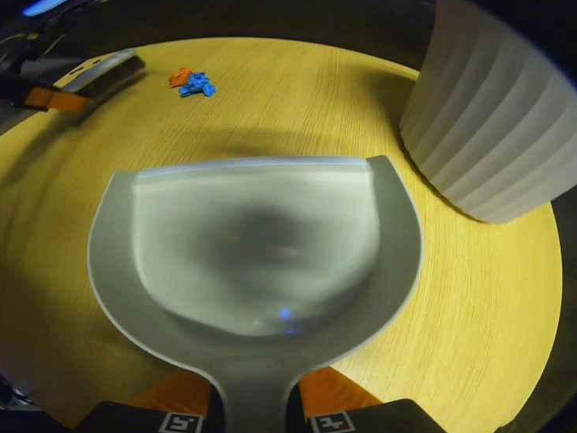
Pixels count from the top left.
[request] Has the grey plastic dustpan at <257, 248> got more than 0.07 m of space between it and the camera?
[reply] yes
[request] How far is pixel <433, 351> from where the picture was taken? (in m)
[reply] It's 0.143 m away.
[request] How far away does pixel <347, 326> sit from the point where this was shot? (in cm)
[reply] Its depth is about 11.5 cm.
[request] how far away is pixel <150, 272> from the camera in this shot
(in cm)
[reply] Estimated at 13.7 cm.
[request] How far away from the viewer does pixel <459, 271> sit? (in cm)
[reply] 17.5 cm from the camera.
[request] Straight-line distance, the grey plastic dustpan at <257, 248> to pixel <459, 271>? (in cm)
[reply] I get 17.2 cm.
